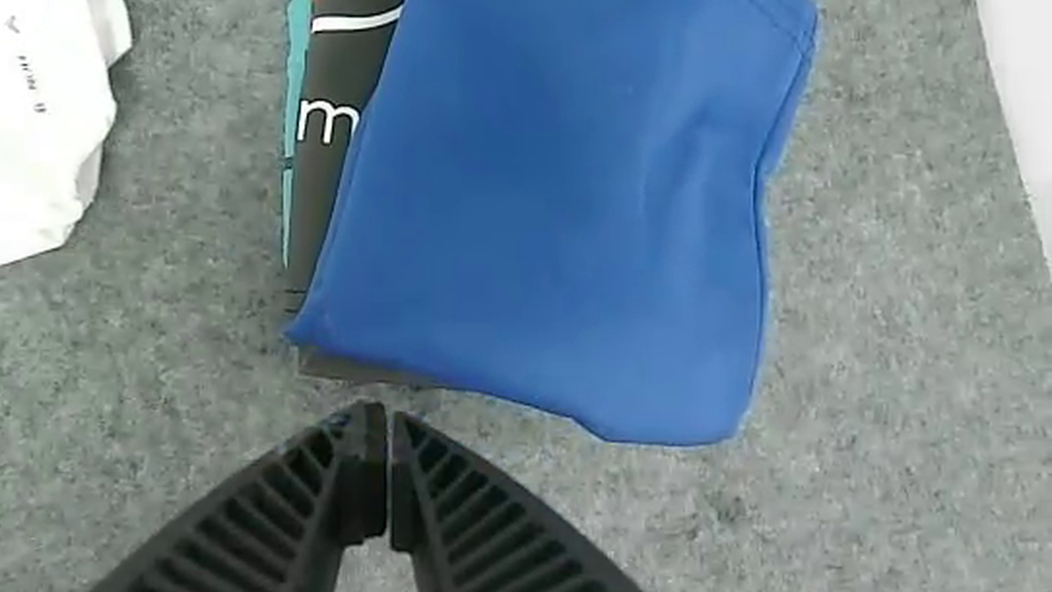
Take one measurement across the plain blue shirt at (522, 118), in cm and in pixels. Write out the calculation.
True span ≈ 13.2 cm
Endpoints: (383, 73), (763, 198)
Span in pixels = √((763 − 383)² + (198 − 73)²) = 400 px
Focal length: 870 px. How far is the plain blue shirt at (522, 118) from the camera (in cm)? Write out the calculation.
Depth = focal length × true span / span in pixels = 870 × 13.2 / 400 = 28.7 cm
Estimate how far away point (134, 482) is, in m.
0.295
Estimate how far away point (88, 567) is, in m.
0.289
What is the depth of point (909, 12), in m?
0.400
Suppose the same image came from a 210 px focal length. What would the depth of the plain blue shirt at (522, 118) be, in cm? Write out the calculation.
Depth = focal length × true span / span in pixels = 210 × 13.2 / 400 = 6.9 cm
